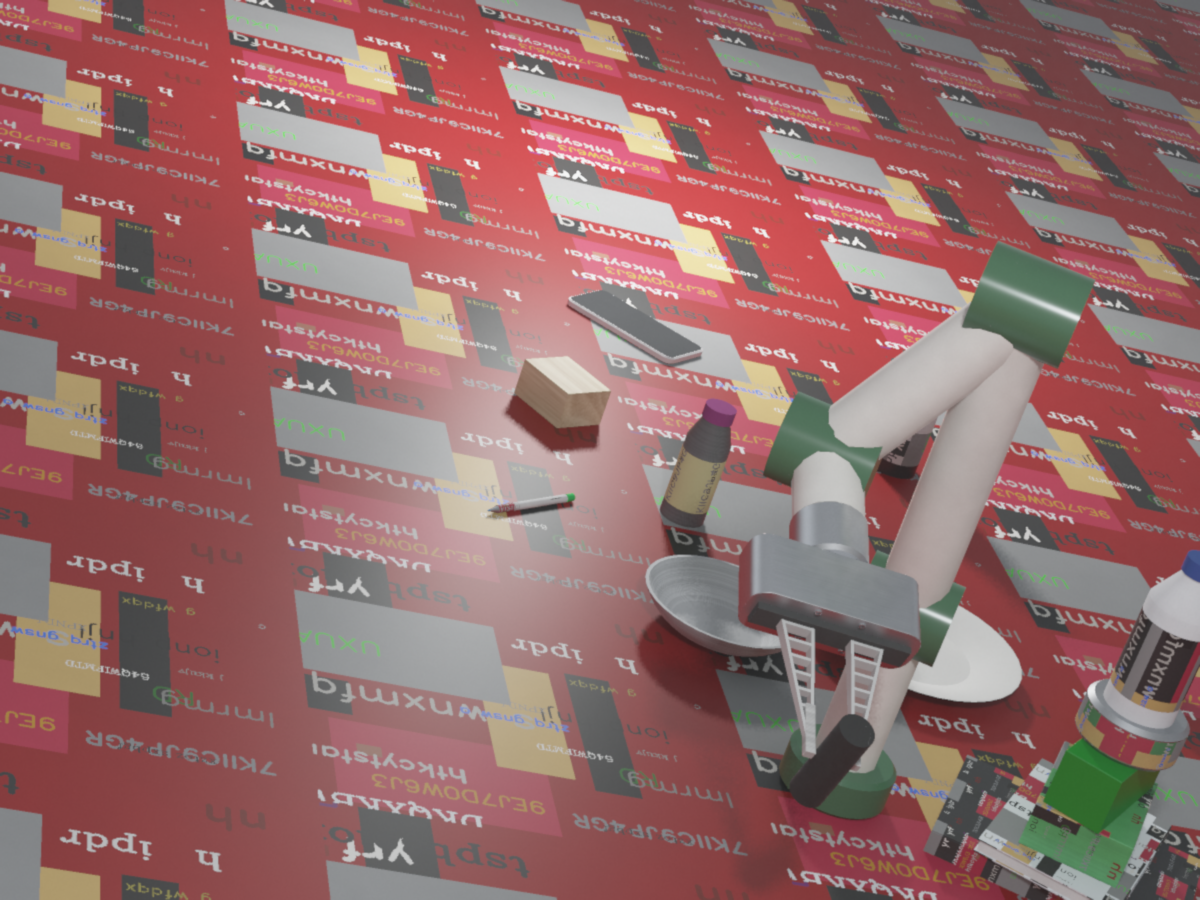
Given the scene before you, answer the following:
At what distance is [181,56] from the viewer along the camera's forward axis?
3.287 m

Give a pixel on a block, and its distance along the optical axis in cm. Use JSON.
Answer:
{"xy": [562, 392], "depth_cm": 267.3}

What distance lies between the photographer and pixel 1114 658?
2.612 metres

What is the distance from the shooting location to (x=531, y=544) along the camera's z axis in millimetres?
2449

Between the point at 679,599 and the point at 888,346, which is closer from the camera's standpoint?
the point at 679,599

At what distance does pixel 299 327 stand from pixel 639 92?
1.129 metres

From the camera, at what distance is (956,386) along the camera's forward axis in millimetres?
1990

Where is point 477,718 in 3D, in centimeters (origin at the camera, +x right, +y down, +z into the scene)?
(-9.6, 20.9, 215.9)

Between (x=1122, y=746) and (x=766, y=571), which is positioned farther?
(x=1122, y=746)

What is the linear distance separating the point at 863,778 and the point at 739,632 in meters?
0.260

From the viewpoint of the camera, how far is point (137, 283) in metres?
2.680

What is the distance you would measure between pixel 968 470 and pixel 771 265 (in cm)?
125.9

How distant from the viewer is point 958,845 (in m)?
2.179

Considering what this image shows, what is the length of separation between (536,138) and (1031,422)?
74.2 centimetres

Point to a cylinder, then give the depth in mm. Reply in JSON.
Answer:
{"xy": [832, 760], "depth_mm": 1846}

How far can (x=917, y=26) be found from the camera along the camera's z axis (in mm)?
4492

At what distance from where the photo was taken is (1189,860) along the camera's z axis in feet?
7.440

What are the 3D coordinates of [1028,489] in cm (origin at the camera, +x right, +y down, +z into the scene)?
(45.1, 4.2, 291.2)

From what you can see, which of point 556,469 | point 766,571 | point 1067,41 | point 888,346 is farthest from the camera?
point 1067,41
